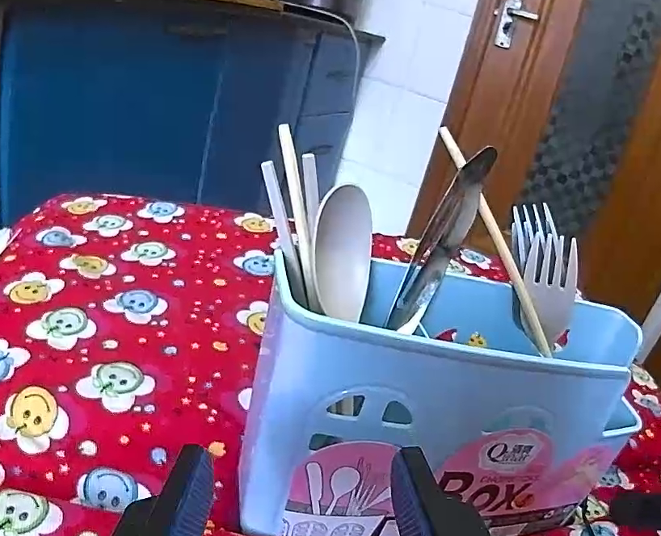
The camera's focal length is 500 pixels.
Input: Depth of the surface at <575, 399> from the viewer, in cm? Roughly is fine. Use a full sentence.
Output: Looking through the camera, the surface at <575, 399> is about 18 cm away.
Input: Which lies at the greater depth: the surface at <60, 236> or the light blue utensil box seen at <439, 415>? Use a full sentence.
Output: Seen from the camera, of the surface at <60, 236> and the light blue utensil box seen at <439, 415> the further one is the surface at <60, 236>.
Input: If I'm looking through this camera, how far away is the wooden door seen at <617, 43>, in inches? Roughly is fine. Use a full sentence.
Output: The wooden door seen at <617, 43> lies at roughly 47 in from the camera.
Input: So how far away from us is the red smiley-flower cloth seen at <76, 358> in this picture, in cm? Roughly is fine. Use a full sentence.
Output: The distance from the camera to the red smiley-flower cloth seen at <76, 358> is 25 cm.
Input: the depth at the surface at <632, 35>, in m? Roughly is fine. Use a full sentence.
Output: The distance between the lens and the surface at <632, 35> is 1.16 m.
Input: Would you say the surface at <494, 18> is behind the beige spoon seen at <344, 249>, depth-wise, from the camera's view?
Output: Yes
